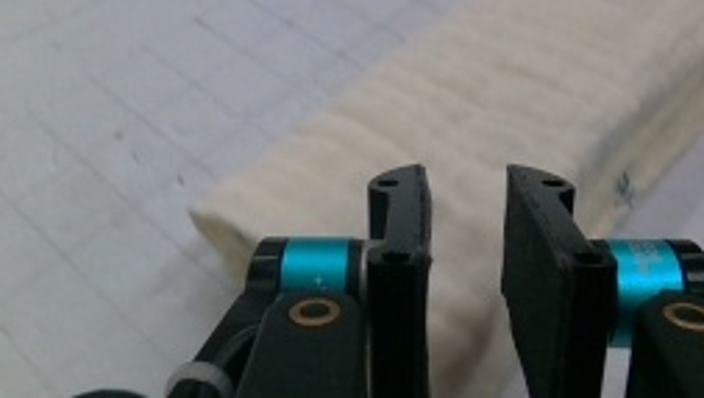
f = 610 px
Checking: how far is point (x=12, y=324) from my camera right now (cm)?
around 14.1 cm
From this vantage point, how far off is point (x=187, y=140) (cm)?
around 17.3 cm
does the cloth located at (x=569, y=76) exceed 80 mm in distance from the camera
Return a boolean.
true
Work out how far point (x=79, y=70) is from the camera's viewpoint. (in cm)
around 19.1 cm
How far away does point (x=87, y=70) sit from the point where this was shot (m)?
around 0.191 m
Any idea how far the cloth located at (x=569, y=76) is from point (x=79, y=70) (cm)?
around 14.4 cm
